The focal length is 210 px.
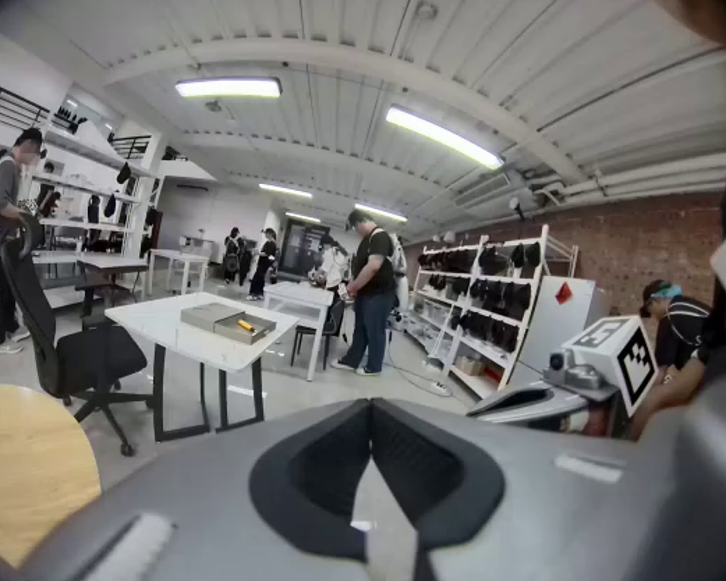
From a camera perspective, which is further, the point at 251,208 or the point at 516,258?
the point at 251,208

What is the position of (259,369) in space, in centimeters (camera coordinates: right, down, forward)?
(-59.4, 45.5, 109.0)

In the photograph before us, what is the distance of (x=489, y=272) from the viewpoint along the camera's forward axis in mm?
2597

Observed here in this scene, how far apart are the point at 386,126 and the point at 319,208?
3369 millimetres

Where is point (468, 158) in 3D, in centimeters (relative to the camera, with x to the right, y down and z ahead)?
(141.1, -178.1, 238.8)

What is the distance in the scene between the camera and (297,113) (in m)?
2.229

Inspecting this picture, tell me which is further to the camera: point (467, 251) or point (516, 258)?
point (467, 251)

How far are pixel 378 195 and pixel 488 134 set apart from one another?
3.157 meters

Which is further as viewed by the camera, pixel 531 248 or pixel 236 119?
pixel 236 119

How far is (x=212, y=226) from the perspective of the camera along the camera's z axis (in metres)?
4.922

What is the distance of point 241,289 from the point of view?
15.319ft

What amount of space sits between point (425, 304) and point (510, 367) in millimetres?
2273

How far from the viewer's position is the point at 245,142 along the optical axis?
2.886 metres

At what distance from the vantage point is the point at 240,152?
3.452 metres

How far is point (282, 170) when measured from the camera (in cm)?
425.4

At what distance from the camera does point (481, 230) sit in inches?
142.46

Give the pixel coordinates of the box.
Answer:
[230, 318]

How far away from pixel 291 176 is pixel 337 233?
1831mm
